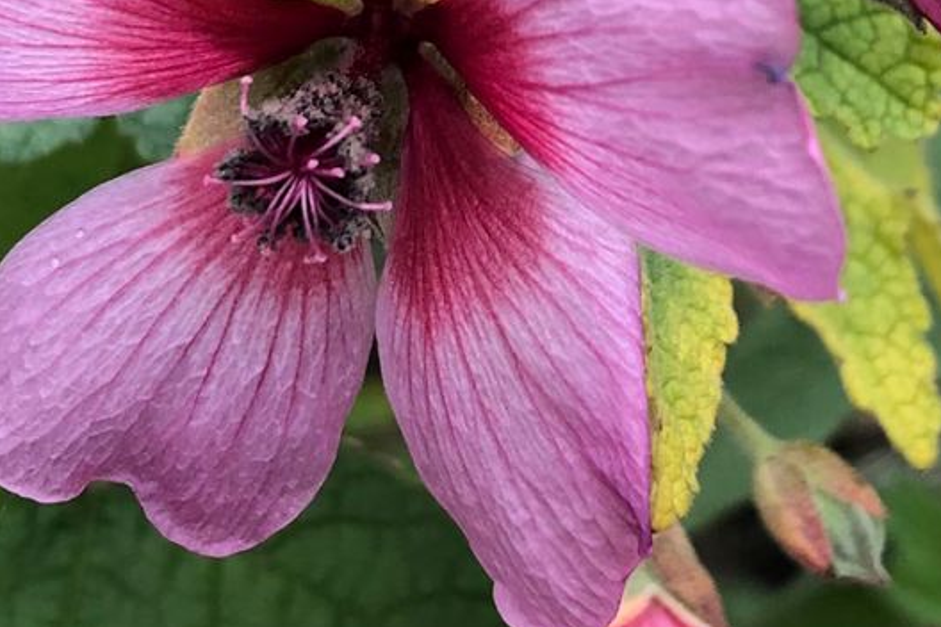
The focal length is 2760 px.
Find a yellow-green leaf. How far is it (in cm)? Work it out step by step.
Location: (685, 371)
Endpoints: (670, 524), (685, 266)
Span in the image = sqrt((685 - 670)^2 + (524 - 266)^2) = 258 px
Real span: about 1.5 cm
Depth = focal length * real span / span in the image = 2760 * 1.5 / 258 = 16.0 cm
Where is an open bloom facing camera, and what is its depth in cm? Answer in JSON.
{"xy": [321, 141], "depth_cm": 16.4}
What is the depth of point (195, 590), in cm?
19.0
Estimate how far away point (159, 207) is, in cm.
16.3
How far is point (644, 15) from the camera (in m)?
0.145
